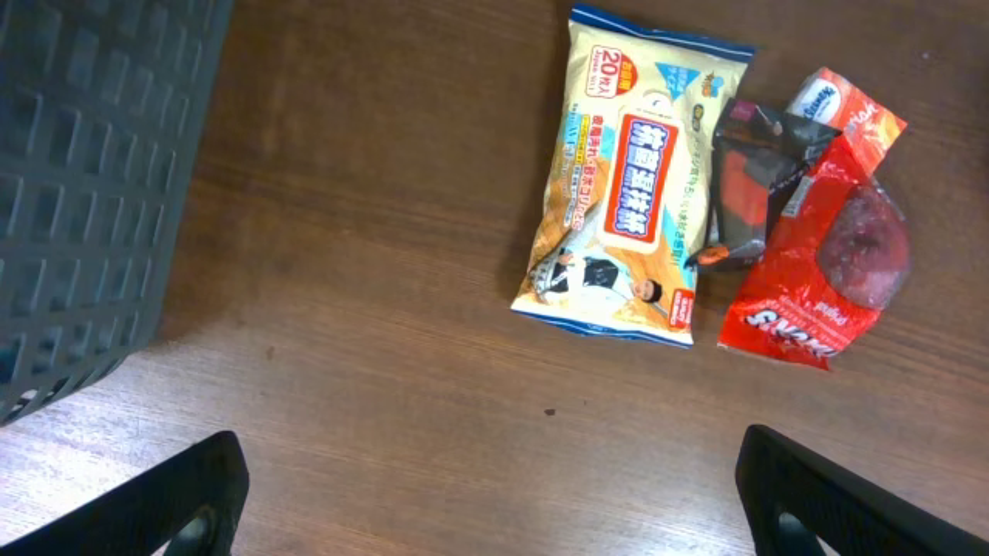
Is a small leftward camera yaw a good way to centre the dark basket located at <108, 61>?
Yes.

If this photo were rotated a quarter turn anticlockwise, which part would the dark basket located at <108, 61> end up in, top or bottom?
Bottom.

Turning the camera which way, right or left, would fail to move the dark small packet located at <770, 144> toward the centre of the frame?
Left.

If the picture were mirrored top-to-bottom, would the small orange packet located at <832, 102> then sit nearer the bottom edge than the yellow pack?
Yes.

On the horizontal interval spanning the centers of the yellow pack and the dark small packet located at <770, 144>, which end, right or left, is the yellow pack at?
Left.

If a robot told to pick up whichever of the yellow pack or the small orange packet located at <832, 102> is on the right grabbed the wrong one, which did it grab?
The yellow pack.

